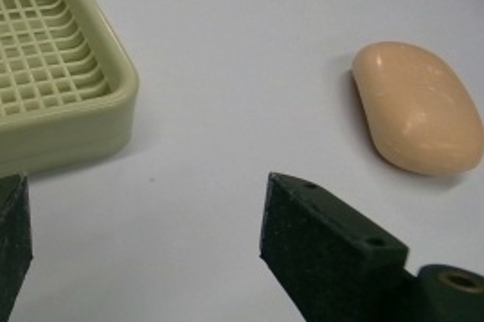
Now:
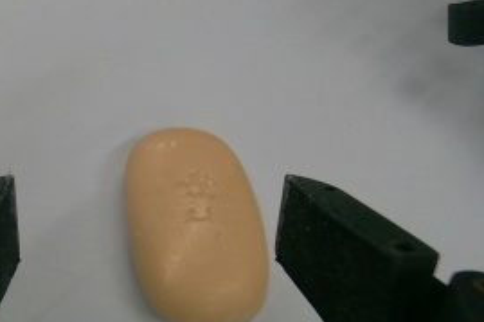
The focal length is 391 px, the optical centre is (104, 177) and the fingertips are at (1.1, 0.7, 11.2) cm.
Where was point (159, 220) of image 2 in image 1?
[399, 87]
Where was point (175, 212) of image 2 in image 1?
[413, 83]
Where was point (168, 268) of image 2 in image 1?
[409, 121]
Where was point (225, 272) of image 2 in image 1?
[456, 128]
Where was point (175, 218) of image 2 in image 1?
[413, 87]
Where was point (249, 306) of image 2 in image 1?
[469, 158]
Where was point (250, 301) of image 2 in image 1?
[471, 154]
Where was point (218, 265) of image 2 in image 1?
[451, 122]
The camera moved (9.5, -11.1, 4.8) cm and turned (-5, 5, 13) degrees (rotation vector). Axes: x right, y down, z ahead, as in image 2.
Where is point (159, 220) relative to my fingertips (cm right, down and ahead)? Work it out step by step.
In image 1: (399, 87)
Lens distortion: small
With the camera's turn undone = (399, 87) rotated by (5, -5, -13) degrees = (327, -3)
Disparity in y = -3 - 220 = -223 px
Pixels from centre = -3 - 177 = -180 px
Depth = (focal length × move down - pixels from centre × move ahead) / disparity = (391 × (-11.1) - (-180) × 4.8) / (-223) = (-4340.1 - (-864)) / (-223) = -3476.1 / (-223) = 15.6 cm
Right of the camera = (x - centre x) × depth / focal length = (159 - 104) × 15.6 / 391 = 2.2 cm
Down from the camera = (y - centre y) × depth / focal length = (220 - 177) × 15.6 / 391 = 1.7 cm
From the fingertips = (right, down, depth) - fingertips = (2.2, 1.7, 15.6) - (1.1, 0.7, 11.2) = (1.1, 1.0, 4.4) cm
Between the fingers? no
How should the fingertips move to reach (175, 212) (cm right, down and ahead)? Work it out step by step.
In image 1: (413, 83)
Lens distortion: small
With the camera's turn undone = (413, 83) rotated by (5, -5, -13) degrees = (339, -9)
Disparity in y = -9 - 212 = -221 px
Pixels from centre = -9 - 177 = -186 px
Depth = (focal length × move down - pixels from centre × move ahead) / disparity = (391 × (-11.1) - (-186) × 4.8) / (-221) = (-4340.1 - (-892.8)) / (-221) = -3447.3 / (-221) = 15.6 cm
Right of the camera = (x - centre x) × depth / focal length = (175 - 104) × 15.6 / 391 = 2.8 cm
Down from the camera = (y - centre y) × depth / focal length = (212 - 177) × 15.6 / 391 = 1.4 cm
From the fingertips = (right, down, depth) - fingertips = (2.8, 1.4, 15.6) - (1.1, 0.7, 11.2) = (1.7, 0.7, 4.4) cm
Between the fingers? no
